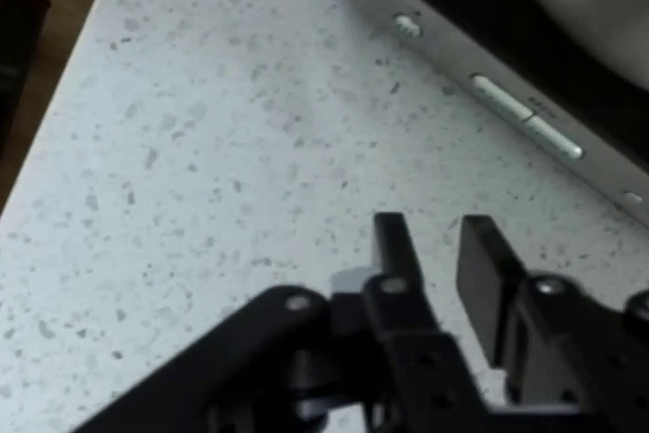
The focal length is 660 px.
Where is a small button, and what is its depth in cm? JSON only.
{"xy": [534, 124], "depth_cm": 19.8}
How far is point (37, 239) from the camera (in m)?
0.187
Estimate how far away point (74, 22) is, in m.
1.096
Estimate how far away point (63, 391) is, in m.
0.182
